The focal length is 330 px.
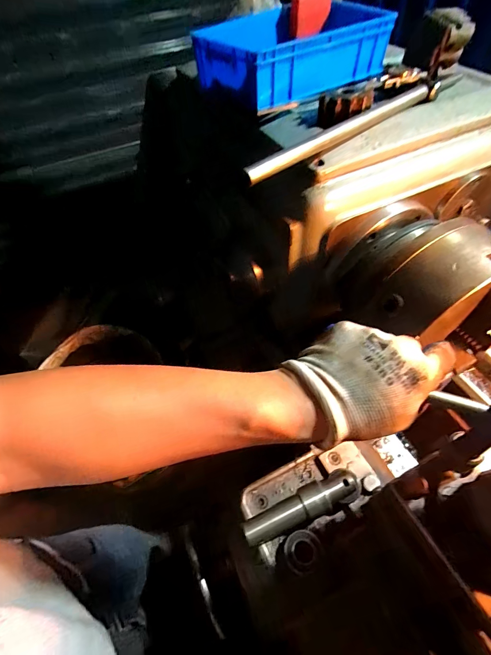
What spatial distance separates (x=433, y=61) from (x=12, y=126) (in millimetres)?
1522

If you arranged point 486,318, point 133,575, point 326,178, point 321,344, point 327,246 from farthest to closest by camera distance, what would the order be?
point 133,575 > point 327,246 > point 326,178 > point 486,318 > point 321,344

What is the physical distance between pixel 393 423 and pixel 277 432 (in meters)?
0.09

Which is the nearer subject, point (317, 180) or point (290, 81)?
point (317, 180)

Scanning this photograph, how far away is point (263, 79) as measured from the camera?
48.2cm

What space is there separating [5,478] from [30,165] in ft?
5.59

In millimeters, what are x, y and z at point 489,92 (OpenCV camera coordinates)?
(392, -377, 528)

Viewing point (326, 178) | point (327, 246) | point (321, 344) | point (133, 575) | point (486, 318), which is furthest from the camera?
point (133, 575)

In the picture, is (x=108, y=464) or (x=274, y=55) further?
(x=274, y=55)

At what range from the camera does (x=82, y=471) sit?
228mm

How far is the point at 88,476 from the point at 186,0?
1740 millimetres

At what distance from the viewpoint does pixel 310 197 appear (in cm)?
44.9

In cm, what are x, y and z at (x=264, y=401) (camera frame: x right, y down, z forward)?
(1.4, 5.6, 24.8)

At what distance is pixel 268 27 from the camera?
0.58 m

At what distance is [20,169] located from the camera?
4.793ft

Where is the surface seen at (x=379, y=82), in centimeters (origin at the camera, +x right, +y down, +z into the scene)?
(20.8, -38.2, 50.9)

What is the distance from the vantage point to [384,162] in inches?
18.76

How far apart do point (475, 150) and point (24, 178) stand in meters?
1.74

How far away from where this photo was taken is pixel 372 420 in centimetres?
24.2

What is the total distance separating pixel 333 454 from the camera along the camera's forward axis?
0.52 meters

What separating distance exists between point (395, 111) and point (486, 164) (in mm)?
179

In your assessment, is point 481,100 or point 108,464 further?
point 481,100

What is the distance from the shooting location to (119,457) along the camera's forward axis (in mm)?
229
